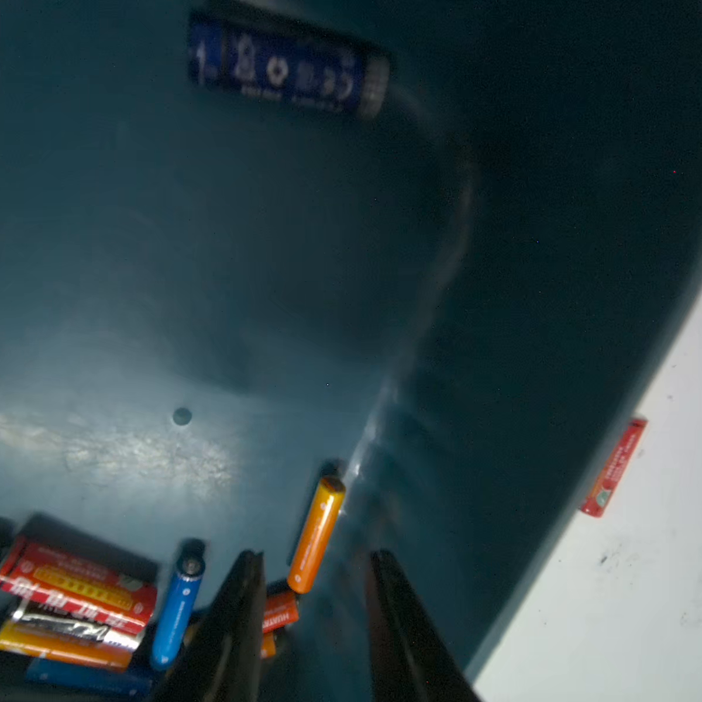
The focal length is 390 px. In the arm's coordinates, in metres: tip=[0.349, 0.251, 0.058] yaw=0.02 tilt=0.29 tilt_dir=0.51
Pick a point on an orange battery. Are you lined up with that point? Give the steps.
Orange battery: pixel (317, 528)
Where the gripper would land: (274, 459)
Offset right in the image ~ 0.013 m
Offset up in the image ~ -0.025 m
Image right, in the arm's axes = (cos(yaw), sin(yaw)) = (cos(0.02), sin(0.02)) = (1.000, 0.020)
Image up, in the arm's axes = (-sin(yaw), cos(yaw)) = (-0.020, 1.000)
Move = offset right * image right + offset up * image up = 0.013 * (1.000, 0.020) + (-0.025) * (-0.020, 1.000) = (0.013, -0.025) m
Goal = tip + move = (0.349, 0.251) + (0.013, -0.025) = (0.362, 0.226) m
Distance to move = sqrt(0.013**2 + (-0.025)**2) = 0.028 m
Lined up (within 0.02 m)? 0.028 >= 0.02, so no
